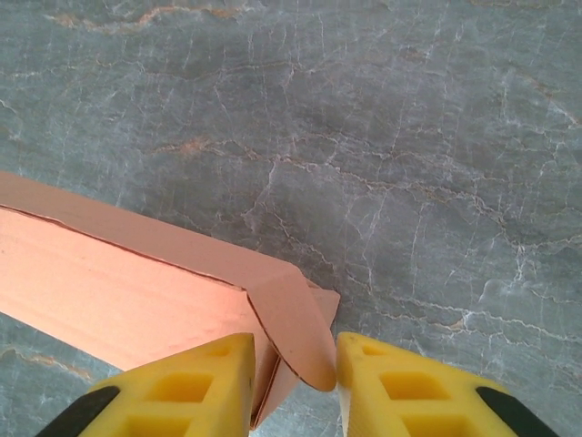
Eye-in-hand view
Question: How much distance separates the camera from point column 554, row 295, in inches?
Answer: Estimated at 7.0 inches.

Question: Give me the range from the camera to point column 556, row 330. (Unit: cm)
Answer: Roughly 17.7 centimeters from the viewpoint.

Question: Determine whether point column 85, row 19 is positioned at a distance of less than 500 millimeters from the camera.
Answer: yep

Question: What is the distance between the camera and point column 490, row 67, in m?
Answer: About 0.202 meters from the camera.

